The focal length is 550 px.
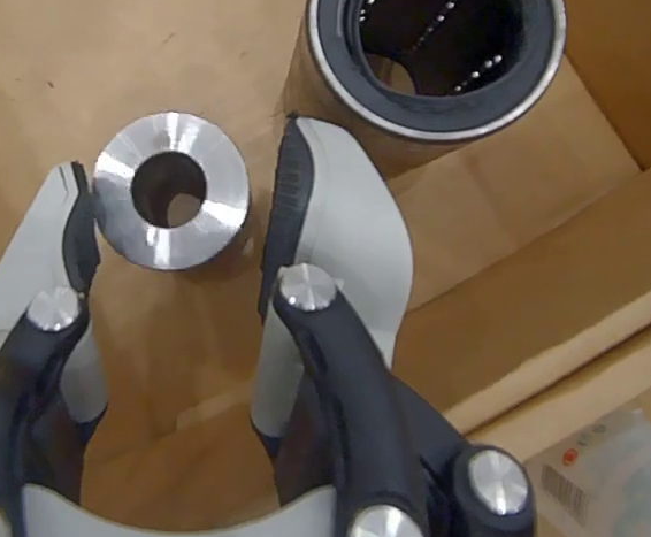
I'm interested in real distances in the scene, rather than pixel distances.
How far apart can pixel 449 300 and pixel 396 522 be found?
112 millimetres

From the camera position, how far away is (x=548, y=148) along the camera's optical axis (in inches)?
7.30

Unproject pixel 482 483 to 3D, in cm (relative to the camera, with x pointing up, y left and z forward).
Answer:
(-2.7, -1.9, 7.9)

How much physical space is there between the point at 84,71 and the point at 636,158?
18.0 cm

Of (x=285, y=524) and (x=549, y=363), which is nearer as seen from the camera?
(x=285, y=524)

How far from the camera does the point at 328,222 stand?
3.97 inches

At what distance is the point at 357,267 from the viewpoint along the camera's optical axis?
10.1 centimetres

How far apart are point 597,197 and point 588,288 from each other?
0.214ft

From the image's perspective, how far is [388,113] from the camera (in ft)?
0.36

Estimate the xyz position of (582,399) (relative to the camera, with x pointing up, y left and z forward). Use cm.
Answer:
(-2.4, -4.8, 12.0)

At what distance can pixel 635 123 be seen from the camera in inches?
7.01

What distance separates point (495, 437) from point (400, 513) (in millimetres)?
57

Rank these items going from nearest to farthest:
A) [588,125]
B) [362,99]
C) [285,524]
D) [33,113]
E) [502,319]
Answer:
[285,524]
[362,99]
[502,319]
[33,113]
[588,125]

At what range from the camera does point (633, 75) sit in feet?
0.55

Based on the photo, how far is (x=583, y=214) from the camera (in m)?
0.18

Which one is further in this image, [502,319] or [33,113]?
[33,113]

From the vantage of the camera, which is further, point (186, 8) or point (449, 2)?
point (186, 8)

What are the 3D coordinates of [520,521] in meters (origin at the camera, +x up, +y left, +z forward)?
(-0.030, -0.023, 0.077)

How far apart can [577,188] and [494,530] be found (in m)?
0.14

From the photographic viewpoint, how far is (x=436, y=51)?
0.15 metres

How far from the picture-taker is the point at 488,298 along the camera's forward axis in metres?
0.16

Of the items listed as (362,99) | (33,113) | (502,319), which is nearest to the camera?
(362,99)

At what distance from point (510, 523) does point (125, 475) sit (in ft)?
0.39
